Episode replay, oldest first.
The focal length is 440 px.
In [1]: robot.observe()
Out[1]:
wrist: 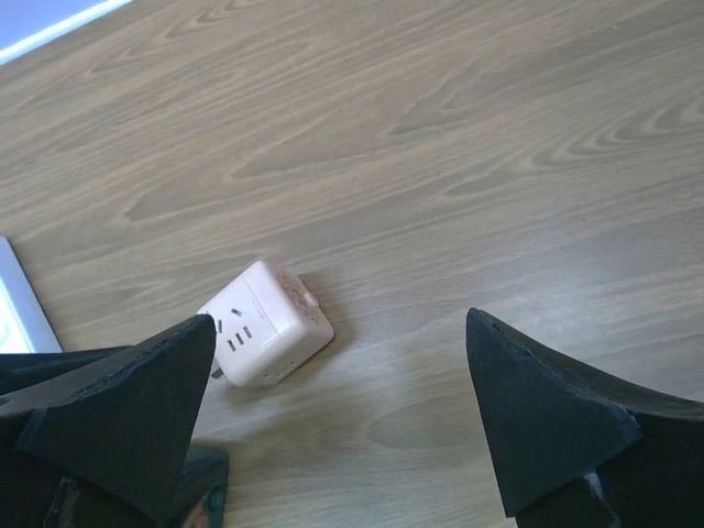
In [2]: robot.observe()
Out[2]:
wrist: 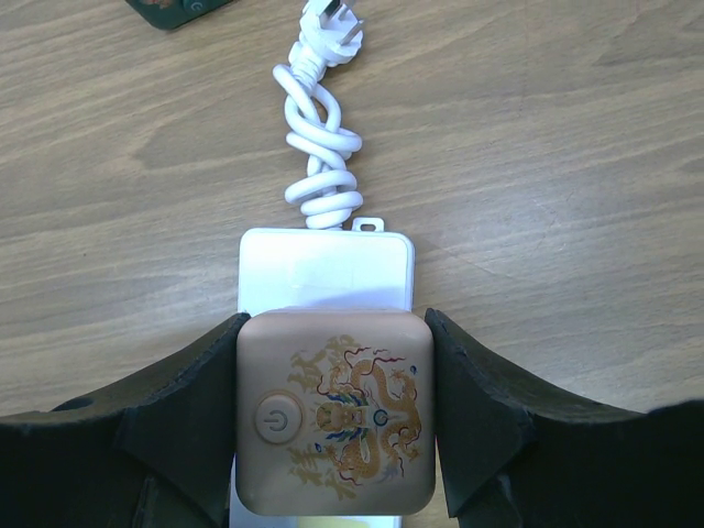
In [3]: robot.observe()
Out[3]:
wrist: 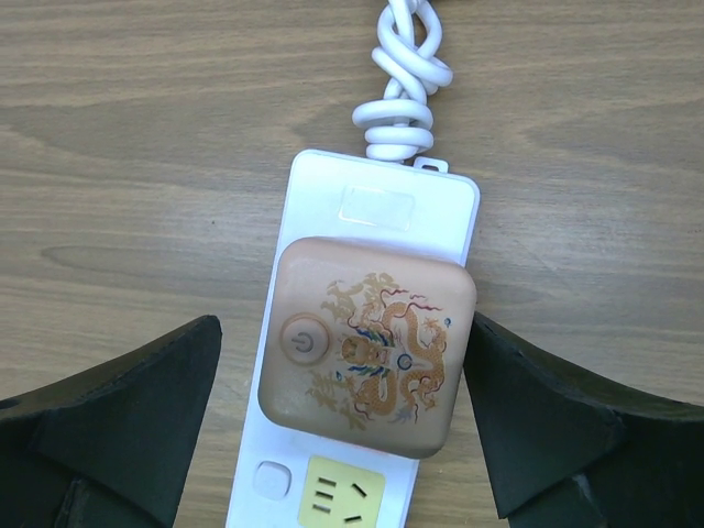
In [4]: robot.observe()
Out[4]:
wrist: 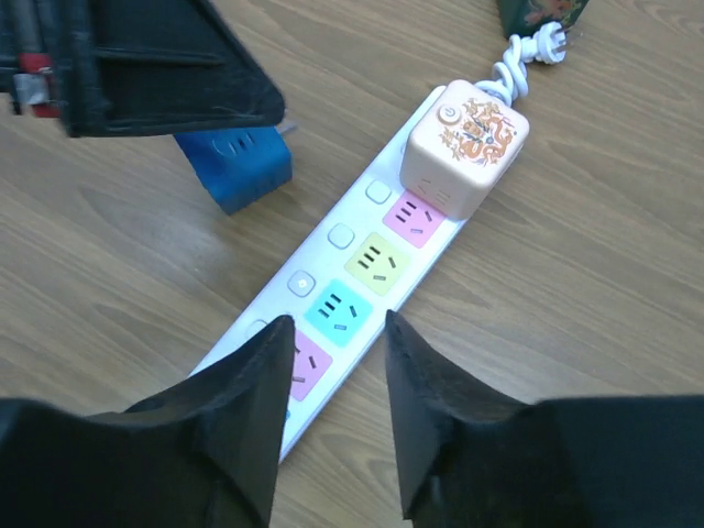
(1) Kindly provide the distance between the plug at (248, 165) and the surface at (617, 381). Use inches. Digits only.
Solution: 11.4
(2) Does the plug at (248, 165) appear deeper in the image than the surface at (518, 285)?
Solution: No.
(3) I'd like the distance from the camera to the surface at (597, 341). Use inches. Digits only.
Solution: 12.2
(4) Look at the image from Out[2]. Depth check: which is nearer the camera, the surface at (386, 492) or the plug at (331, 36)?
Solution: surface at (386, 492)
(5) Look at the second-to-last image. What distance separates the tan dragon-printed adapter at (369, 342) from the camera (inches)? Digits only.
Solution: 4.7
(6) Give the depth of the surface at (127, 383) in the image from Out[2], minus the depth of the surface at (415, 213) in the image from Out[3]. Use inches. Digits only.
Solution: -2.8
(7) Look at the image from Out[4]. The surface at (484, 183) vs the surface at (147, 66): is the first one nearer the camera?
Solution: No.
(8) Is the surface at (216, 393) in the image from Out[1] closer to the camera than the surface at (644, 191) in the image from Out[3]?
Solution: No.
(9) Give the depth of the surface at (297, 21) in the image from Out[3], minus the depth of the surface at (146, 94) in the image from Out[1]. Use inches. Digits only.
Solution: -7.7
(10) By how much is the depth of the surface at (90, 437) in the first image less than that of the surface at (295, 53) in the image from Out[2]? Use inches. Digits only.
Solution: 5.0
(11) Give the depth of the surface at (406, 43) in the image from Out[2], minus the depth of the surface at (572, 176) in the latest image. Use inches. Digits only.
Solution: -4.9
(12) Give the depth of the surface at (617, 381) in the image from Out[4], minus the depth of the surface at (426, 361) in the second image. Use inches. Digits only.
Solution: 7.2
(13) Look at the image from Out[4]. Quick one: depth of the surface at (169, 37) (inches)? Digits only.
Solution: 5.7
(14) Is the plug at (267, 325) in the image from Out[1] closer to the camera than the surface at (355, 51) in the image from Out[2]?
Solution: No.
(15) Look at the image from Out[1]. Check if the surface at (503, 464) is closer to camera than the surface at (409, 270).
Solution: Yes.
